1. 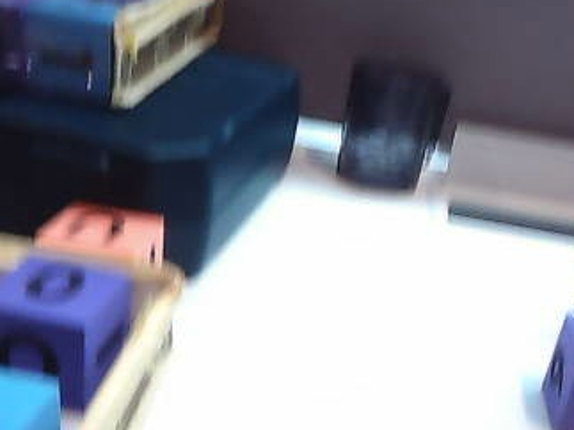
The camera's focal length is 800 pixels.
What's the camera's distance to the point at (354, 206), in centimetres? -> 64.5 cm
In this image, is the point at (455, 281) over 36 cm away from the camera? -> yes
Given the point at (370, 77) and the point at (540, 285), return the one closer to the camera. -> the point at (540, 285)
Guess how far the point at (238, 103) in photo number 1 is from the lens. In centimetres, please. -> 54.8 cm
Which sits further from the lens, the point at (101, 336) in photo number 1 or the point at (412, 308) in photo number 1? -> the point at (412, 308) in photo number 1
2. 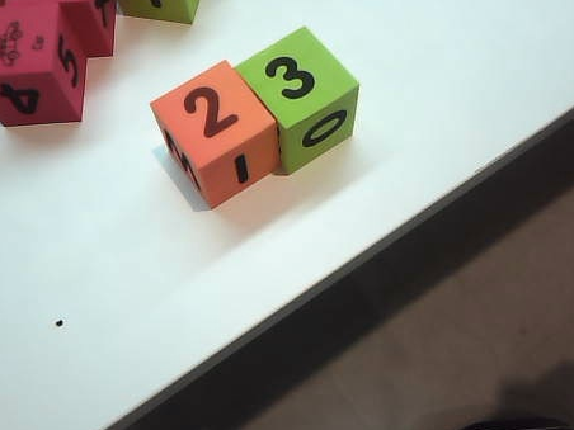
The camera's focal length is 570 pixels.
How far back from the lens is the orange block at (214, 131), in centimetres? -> 30.3 cm
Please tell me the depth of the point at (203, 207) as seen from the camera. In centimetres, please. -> 33.9 cm
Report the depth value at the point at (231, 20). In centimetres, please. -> 39.7 cm
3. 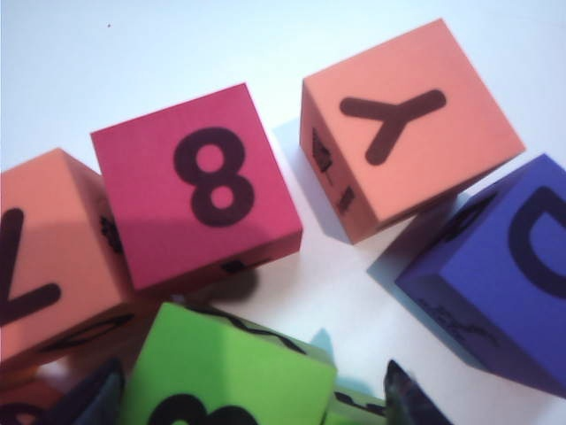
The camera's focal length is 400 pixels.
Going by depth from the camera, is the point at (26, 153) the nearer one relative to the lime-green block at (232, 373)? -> no
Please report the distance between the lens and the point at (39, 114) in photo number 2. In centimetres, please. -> 35.6 cm
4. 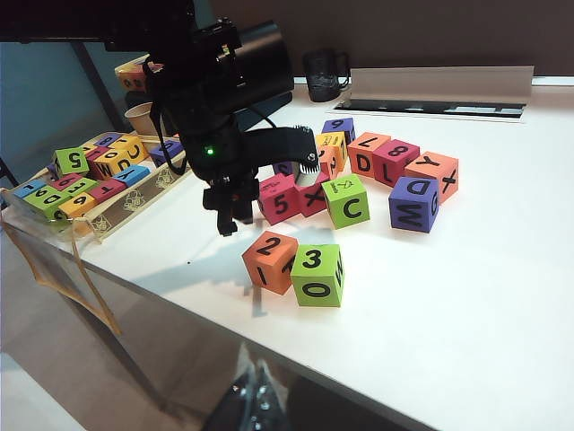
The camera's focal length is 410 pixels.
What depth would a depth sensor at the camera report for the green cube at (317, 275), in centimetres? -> 44.0 cm
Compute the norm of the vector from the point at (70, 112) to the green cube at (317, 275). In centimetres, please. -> 309.7 cm
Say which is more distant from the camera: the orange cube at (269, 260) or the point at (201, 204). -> the point at (201, 204)
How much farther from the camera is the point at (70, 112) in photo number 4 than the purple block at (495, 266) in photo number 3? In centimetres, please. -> 284.1 cm
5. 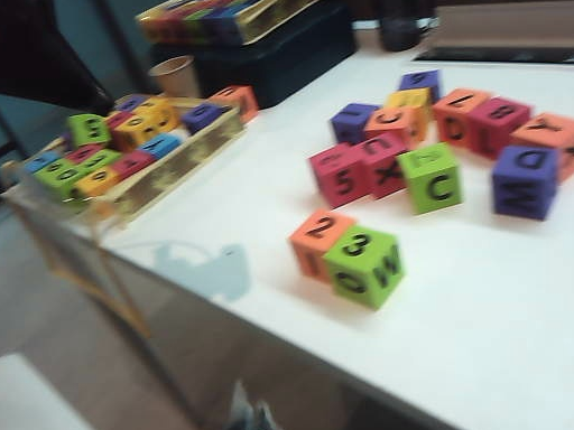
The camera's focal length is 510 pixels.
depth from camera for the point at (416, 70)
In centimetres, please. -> 83.1 cm
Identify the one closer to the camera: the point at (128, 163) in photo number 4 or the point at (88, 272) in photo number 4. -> the point at (88, 272) in photo number 4
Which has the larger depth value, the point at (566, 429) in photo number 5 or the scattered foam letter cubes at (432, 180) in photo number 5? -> the scattered foam letter cubes at (432, 180) in photo number 5
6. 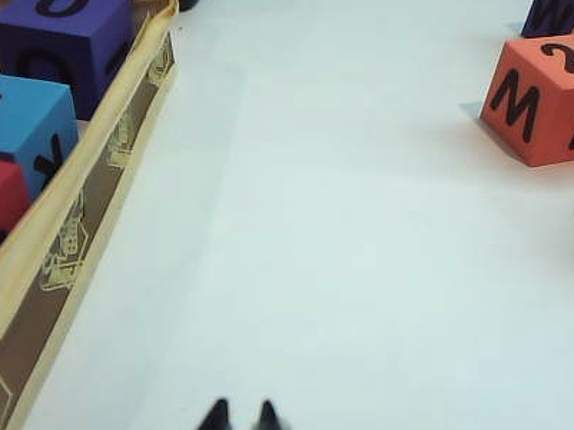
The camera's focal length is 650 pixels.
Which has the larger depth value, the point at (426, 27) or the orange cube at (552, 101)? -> the point at (426, 27)
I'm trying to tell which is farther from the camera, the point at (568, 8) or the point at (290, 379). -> the point at (568, 8)
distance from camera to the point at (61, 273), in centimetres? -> 24.5 cm
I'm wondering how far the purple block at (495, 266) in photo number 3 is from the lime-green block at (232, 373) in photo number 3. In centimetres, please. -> 7.7 cm
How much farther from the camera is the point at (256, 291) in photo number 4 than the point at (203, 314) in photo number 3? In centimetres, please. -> 39.4 cm
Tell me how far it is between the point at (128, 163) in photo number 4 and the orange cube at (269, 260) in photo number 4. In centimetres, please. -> 53.6 cm
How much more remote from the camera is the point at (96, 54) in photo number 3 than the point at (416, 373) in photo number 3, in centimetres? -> 2.8 cm
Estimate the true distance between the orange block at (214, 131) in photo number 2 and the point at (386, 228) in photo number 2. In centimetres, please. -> 11.3 cm
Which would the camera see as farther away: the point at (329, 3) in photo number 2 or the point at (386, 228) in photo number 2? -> the point at (329, 3) in photo number 2
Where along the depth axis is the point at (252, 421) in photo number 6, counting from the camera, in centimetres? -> 22.6 cm
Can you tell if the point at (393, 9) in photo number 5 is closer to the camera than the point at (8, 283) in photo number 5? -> yes
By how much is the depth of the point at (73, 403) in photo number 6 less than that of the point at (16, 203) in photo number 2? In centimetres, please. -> 11.6 cm
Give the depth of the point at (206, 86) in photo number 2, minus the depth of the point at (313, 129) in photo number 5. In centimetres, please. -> -46.0 cm
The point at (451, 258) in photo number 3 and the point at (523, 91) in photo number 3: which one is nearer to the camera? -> the point at (451, 258) in photo number 3
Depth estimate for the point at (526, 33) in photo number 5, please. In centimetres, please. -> 79.7 cm
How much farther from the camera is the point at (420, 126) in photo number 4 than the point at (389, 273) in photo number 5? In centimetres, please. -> 29.7 cm
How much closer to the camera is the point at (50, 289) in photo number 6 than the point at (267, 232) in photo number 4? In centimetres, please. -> 28.4 cm
